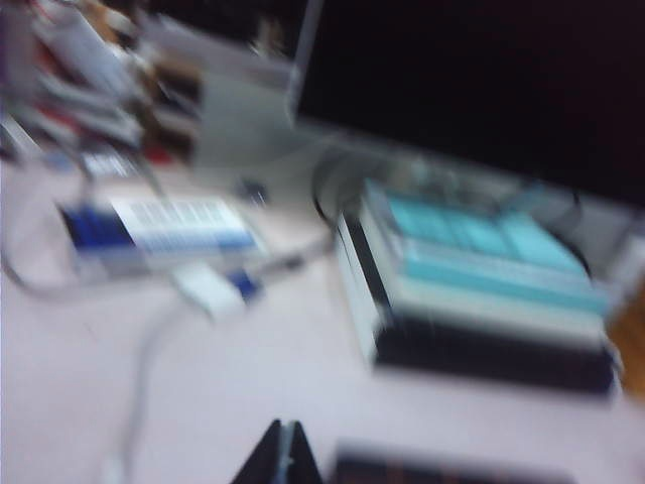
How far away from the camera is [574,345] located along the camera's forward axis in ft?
1.612

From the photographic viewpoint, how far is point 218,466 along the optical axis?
1.035ft

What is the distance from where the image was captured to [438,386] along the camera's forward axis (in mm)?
449

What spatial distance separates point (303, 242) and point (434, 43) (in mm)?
306

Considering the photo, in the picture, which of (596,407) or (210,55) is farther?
(210,55)

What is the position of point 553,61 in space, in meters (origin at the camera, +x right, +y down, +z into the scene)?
(0.200, -0.164, 0.413)

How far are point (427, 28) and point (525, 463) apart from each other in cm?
38.2

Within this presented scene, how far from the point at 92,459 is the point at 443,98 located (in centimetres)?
39.4

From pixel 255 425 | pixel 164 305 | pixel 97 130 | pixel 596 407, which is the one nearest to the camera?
pixel 255 425

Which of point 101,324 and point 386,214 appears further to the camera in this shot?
point 386,214

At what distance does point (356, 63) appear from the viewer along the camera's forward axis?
1.302ft

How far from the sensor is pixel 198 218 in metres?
0.542

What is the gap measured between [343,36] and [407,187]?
0.279 metres

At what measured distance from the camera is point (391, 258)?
0.470m

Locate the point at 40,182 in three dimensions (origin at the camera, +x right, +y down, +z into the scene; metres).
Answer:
(-0.348, -0.074, 0.552)

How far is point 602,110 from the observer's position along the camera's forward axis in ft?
1.451

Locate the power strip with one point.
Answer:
[443,472]

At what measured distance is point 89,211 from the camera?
1.612 feet
